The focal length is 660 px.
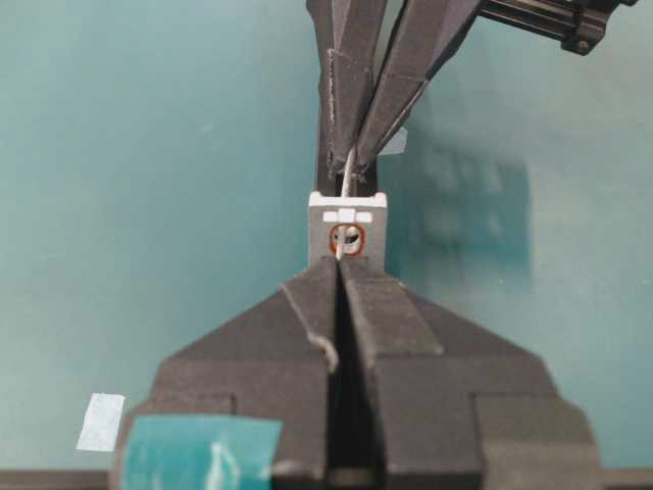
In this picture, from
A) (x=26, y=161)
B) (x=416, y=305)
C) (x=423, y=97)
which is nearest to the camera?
(x=416, y=305)

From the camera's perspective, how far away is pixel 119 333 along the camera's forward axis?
0.684ft

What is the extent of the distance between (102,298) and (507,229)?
0.142 meters

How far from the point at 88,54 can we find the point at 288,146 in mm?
111

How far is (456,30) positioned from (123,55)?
187 millimetres

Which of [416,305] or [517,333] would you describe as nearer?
[416,305]

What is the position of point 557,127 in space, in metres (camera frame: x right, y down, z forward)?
(0.098, -0.053, 0.276)

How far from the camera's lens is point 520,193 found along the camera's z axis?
0.823 feet

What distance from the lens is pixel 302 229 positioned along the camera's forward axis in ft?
0.779

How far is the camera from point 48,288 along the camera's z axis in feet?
0.718

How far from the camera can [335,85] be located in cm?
17.1

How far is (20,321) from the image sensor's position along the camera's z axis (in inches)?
8.29

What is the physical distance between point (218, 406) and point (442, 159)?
8.03 inches

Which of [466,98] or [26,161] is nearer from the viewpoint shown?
[26,161]

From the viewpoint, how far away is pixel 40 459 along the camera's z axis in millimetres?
182

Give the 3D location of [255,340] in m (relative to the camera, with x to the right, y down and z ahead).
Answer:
(-0.009, 0.012, 0.092)

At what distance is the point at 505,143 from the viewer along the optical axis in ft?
0.883

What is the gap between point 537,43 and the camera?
315 millimetres

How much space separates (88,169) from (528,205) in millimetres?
167

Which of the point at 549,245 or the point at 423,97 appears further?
the point at 423,97

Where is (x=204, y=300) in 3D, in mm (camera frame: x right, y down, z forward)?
(-39, 15, 217)

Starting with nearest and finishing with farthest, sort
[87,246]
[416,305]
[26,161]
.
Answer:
[416,305] < [87,246] < [26,161]
